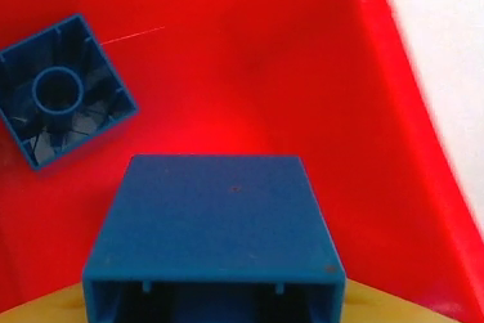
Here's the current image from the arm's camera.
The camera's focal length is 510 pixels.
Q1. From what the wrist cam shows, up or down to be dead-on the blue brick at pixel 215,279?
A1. Up

